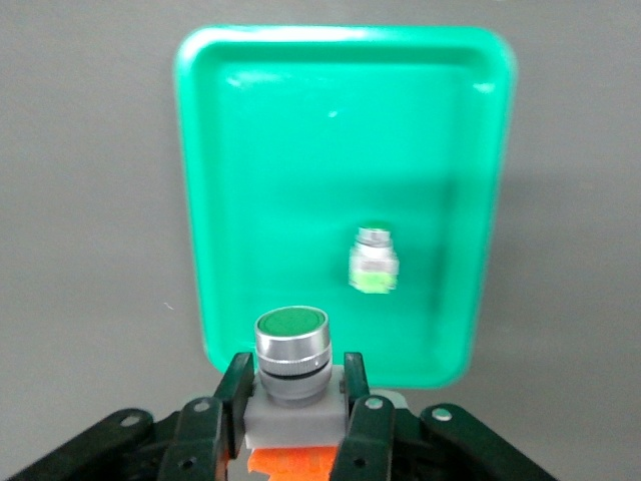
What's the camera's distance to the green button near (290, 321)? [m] about 0.138 m
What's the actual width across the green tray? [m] about 0.265 m
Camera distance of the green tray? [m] about 0.343 m
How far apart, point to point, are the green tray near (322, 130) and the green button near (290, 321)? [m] about 0.241 m
